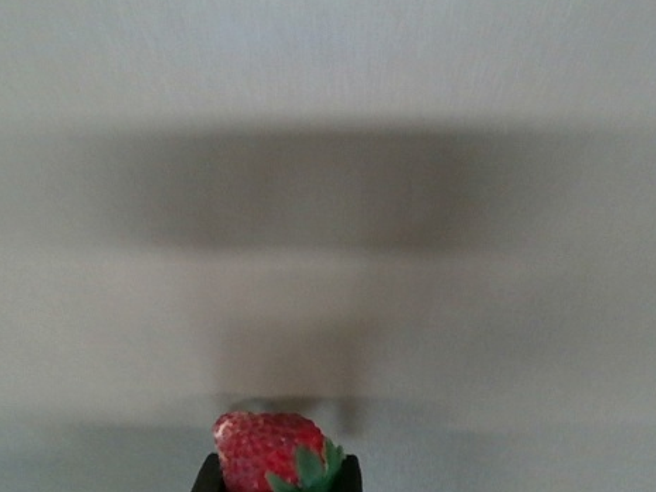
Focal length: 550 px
What depth does the camera see the spot at pixel column 28, row 267 at? A rough figure will do.
Answer:
5 inches
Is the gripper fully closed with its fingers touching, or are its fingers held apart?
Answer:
The gripper's fingers are held apart by the object between them.
Compare the depth of the spot at pixel column 20, row 169 and the spot at pixel column 195, row 398. Which is farther?
Answer:
The spot at pixel column 195, row 398
Based on this photo, what's the distance between the strawberry near column 270, row 470 and the spot at pixel column 645, row 478? A rough figure will do.
Answer:
4 inches
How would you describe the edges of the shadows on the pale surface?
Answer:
Soft and blurred
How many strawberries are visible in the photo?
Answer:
There is one strawberry visible.
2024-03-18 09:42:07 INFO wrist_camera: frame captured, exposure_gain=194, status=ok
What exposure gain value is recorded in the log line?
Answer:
194
